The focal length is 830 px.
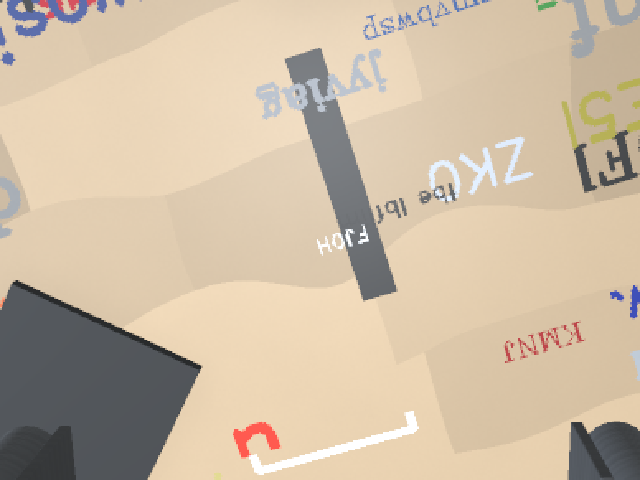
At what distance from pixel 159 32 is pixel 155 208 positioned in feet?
0.13

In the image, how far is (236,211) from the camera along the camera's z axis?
197 mm

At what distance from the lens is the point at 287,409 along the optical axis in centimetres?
20.9

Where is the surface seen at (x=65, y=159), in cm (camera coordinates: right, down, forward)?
(-6.0, -1.9, 19.7)

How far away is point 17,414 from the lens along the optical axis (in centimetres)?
21.1

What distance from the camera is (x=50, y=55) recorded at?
0.629 feet

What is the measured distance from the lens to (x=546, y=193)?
0.19m

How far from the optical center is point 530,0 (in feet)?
0.59

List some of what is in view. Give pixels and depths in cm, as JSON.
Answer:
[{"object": "tile", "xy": [81, 388], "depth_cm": 20.8}]

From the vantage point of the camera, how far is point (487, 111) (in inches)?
7.39

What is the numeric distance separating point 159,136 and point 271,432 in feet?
0.26

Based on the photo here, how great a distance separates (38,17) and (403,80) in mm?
84

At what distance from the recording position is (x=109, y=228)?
20.1 centimetres

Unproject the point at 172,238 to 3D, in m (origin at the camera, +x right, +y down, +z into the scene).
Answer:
(-0.035, 0.000, 0.200)
